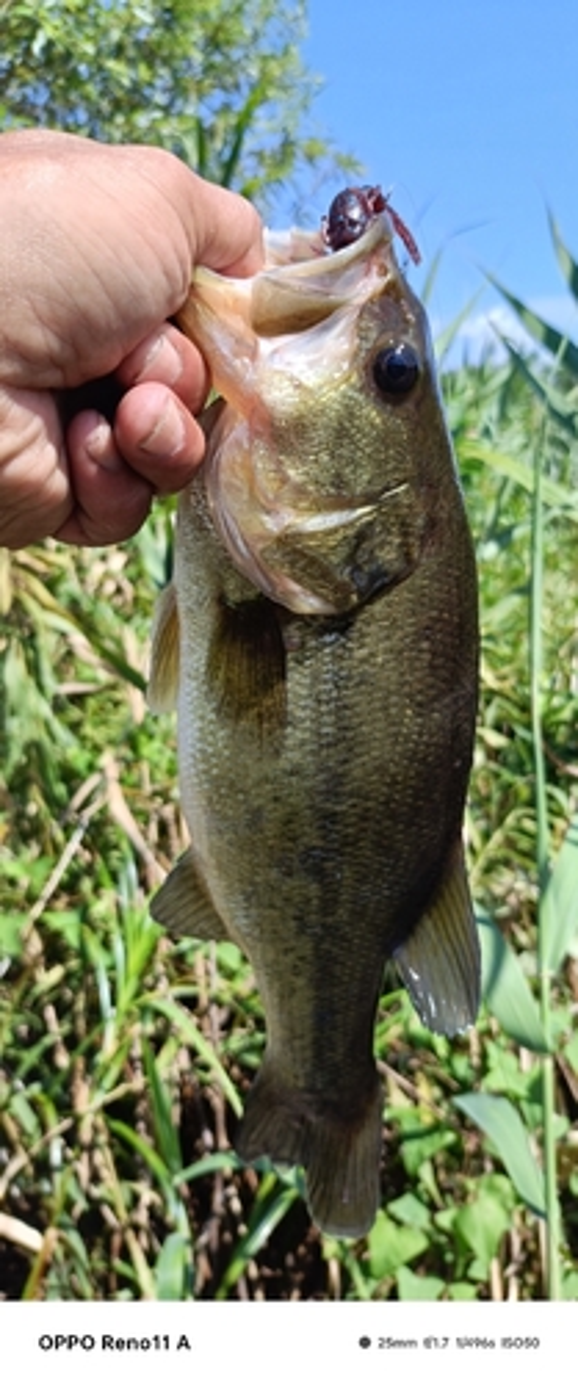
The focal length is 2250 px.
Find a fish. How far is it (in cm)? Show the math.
Position in the image: (324, 692)
Edge pixels: (316, 236), (333, 1231)
Size in the image = sqrt((333 - 316)^2 + (1231 - 236)^2) = 995 px
Real size ≈ 34.3 cm
Distance = focal length * real size / size in the image = 2250 * 34.3 / 995 = 77.6 cm
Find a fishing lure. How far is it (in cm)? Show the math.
Position in the image: (360, 216)
Edge pixels: (324, 216), (410, 233)
Size in the image = sqrt((410 - 324)^2 + (233 - 216)^2) = 88 px
Real size ≈ 3.0 cm
Distance = focal length * real size / size in the image = 2250 * 3.0 / 88 = 76.7 cm
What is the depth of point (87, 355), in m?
0.779
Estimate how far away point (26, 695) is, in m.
1.083
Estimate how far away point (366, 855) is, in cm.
78.7
